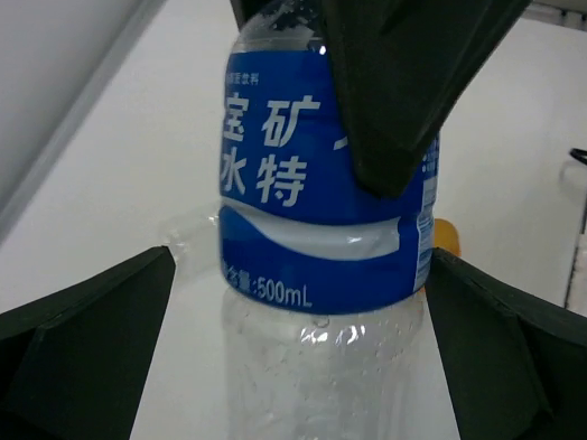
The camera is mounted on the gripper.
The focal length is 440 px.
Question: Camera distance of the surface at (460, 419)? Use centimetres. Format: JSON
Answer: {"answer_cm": 11}

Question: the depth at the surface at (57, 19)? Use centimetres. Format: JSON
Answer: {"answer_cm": 65}

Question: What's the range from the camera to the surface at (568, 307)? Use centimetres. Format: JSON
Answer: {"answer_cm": 48}

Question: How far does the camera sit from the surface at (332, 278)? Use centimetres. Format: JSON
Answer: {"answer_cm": 11}

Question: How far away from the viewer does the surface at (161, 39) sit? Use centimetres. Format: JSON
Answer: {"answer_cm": 71}

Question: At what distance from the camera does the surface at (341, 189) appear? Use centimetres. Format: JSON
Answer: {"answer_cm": 10}

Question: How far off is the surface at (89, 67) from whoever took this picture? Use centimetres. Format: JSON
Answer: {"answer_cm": 73}

